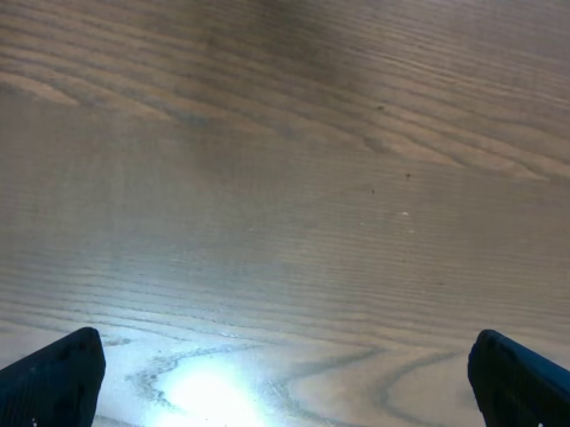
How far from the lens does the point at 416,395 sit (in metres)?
0.363

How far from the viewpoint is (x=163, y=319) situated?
315mm

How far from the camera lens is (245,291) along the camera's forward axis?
1.082 ft

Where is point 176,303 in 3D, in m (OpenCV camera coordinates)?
(-0.090, 0.074, 0.318)

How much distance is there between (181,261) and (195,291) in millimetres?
28

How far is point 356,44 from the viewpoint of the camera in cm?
35.4

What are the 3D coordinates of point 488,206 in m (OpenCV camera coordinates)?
(0.202, -0.006, 0.382)

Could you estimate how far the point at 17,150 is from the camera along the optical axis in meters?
0.294

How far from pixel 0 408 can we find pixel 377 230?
0.320 m

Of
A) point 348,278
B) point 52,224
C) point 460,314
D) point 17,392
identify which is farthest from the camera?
point 460,314

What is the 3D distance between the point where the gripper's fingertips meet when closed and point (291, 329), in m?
0.252

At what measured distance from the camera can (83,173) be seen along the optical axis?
0.304 m

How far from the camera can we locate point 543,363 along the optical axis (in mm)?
73

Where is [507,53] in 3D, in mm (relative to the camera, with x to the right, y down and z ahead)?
(226, -162, 388)

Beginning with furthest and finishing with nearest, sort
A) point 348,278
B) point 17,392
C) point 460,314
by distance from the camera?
point 460,314 > point 348,278 > point 17,392

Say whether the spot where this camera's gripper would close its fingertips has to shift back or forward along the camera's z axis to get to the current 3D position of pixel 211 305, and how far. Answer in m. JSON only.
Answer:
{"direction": "forward", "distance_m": 0.229}

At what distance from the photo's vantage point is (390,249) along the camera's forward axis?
1.177 ft

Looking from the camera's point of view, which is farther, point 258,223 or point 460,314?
point 460,314

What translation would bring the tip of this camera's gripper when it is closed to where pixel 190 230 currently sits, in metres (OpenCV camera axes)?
(-0.077, -0.020, 0.226)

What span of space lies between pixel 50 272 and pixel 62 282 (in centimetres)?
1.2

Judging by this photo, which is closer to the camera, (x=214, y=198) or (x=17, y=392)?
(x=17, y=392)

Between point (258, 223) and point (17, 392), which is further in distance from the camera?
point (258, 223)

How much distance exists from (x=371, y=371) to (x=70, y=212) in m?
0.292

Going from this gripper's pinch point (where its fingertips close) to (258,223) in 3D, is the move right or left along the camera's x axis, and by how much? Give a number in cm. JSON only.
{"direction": "left", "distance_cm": 2.2}

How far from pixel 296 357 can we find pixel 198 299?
0.100 m

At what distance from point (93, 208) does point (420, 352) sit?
31.8 cm

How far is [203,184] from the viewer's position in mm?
324
